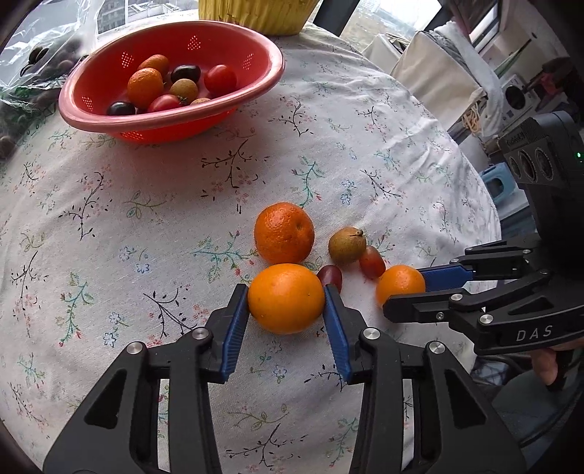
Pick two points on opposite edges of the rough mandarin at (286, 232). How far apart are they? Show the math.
Actual span: about 3.6 cm
Edges: (253, 234), (314, 231)
Span in pixels = sqrt((314 - 253)^2 + (234 - 231)^2) = 61 px
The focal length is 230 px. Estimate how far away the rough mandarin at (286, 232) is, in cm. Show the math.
Distance from the camera = focal length * actual span / span in pixels = 230 * 3.6 / 61 = 13.6 cm
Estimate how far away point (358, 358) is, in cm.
6.9
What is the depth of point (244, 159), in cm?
16.9
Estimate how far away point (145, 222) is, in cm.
13.1
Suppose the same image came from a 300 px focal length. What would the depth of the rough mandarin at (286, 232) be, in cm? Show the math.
Distance from the camera = focal length * actual span / span in pixels = 300 * 3.6 / 61 = 17.7 cm
